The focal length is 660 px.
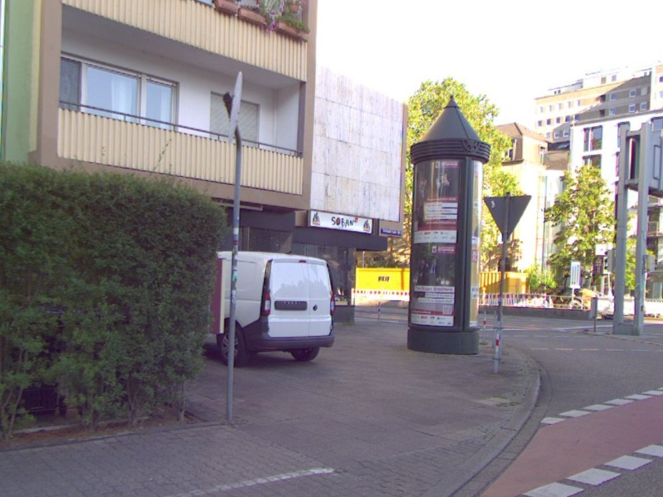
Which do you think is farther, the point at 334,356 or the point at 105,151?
the point at 105,151

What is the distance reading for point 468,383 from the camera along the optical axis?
10163 millimetres

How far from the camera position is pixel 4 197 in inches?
207

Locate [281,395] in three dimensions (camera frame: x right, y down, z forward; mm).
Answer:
(-630, 1780, 8165)

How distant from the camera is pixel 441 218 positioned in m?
14.4

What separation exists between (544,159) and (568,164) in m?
2.59

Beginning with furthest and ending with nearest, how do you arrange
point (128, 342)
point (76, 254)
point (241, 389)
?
point (241, 389), point (128, 342), point (76, 254)

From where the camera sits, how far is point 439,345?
14.2m

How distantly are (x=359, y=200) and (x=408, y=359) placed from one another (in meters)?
11.2

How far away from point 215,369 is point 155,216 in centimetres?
404

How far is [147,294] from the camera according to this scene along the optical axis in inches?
247

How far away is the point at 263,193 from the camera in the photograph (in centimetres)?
1568

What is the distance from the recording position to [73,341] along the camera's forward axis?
586 cm

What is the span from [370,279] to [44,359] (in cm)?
4839

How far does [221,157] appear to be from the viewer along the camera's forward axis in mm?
14858

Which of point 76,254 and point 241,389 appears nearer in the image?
point 76,254

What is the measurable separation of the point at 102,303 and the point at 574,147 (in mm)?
71555

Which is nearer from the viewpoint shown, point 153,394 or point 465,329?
point 153,394

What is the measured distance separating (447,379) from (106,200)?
6415 mm

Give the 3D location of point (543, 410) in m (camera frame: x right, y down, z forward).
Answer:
(2.69, 2.00, 8.66)

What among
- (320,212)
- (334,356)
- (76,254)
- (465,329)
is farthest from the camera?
(320,212)

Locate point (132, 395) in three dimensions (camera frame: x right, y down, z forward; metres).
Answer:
(-2.27, 1.60, 7.26)

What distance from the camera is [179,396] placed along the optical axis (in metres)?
7.70
